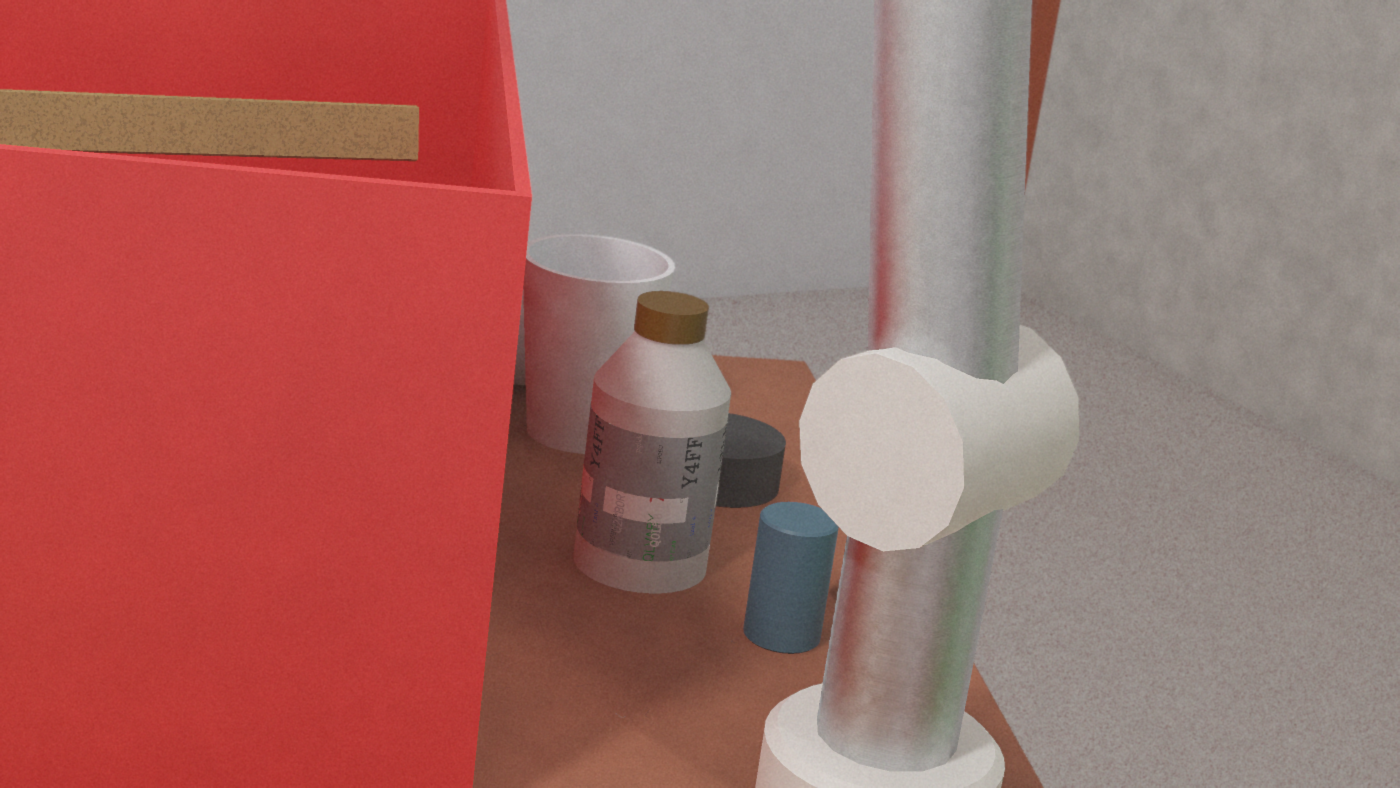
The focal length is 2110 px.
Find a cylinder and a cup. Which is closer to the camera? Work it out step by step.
Cylinder: pixel (790, 577), depth ≈ 84.2 cm
Cup: pixel (579, 324), depth ≈ 99.1 cm
Depths: 84.2 < 99.1
Closer: cylinder
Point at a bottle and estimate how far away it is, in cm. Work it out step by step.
Position in the image: (653, 452)
Opposite edges: (635, 591), (674, 292)
Size in pixels = √((674 - 635)² + (591 - 292)²) = 302 px
True size ≈ 12.7 cm
Depth = focal length × true size / size in pixels = 2110 × 12.7 / 302 = 88.7 cm
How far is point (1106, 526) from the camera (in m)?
3.195
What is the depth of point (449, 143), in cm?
102.7
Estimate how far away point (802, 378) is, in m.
1.163
